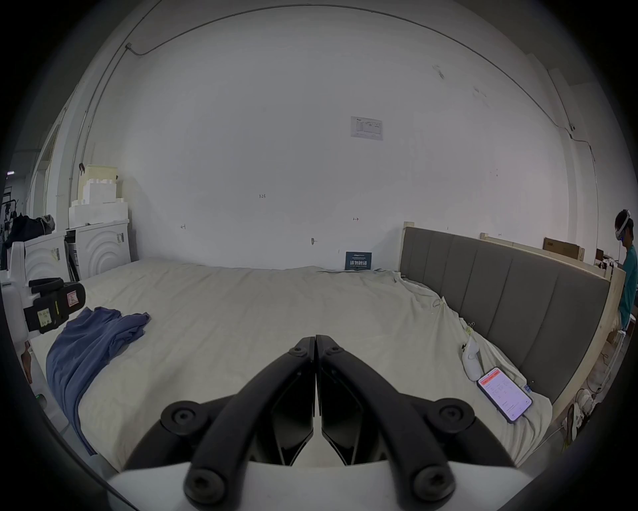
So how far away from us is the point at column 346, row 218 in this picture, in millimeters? approx. 1183 mm
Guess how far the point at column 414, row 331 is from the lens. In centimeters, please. approx. 50.1 cm
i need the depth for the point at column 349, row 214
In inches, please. approx. 46.5 in
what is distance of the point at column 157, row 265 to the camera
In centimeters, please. approx. 99.0 cm
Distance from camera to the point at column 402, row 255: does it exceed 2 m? no
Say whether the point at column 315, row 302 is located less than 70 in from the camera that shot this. yes
